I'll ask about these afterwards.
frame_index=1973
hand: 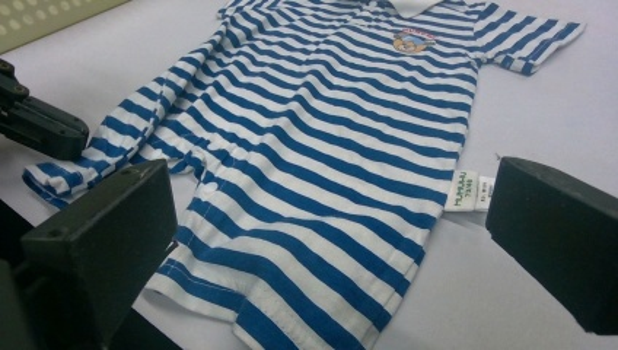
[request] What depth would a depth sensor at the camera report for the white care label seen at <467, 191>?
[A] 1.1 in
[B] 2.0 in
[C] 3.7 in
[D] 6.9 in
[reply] D
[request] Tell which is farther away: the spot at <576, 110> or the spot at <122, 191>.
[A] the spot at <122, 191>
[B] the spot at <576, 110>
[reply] B
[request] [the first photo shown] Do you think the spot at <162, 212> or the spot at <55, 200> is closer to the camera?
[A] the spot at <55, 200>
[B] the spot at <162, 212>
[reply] B
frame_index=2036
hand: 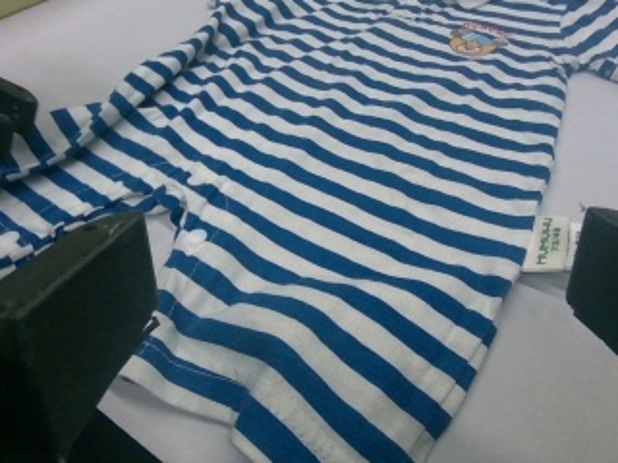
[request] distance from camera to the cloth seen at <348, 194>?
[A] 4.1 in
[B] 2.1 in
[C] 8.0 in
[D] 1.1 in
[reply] C
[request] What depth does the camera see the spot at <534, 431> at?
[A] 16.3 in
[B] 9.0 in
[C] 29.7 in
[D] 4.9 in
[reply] D
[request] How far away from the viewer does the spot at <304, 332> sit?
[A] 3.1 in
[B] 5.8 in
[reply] B
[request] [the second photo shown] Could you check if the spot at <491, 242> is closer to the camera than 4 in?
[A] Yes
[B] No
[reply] B
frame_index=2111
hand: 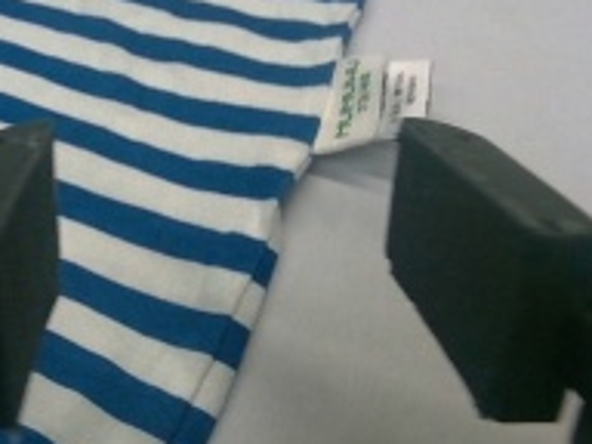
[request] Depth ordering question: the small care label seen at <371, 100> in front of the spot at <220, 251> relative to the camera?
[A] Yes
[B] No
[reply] B
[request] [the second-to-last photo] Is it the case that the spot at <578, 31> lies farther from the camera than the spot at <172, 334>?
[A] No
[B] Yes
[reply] B
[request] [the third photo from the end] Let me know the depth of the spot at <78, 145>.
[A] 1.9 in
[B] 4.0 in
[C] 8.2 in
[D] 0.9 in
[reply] C
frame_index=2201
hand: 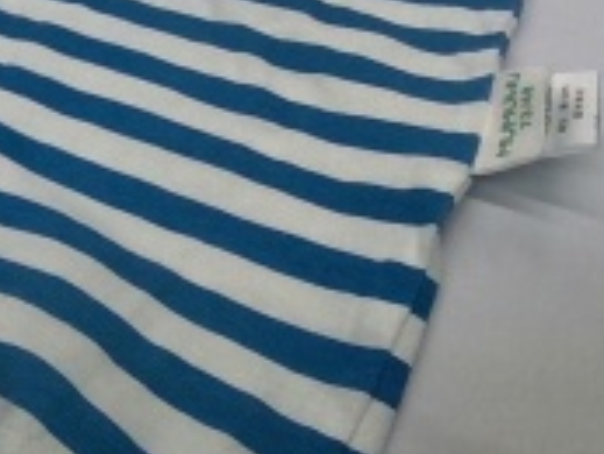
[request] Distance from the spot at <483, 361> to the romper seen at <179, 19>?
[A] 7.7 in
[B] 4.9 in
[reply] B
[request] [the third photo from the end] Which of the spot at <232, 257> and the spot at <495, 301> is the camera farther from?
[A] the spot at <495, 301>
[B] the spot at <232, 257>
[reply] B
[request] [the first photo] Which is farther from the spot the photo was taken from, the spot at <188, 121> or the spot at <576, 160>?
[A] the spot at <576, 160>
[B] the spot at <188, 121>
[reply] B
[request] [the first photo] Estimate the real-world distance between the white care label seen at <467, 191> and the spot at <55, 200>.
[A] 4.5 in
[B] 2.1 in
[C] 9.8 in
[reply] C
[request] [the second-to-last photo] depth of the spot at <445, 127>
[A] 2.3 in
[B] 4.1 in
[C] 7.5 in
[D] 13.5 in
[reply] B
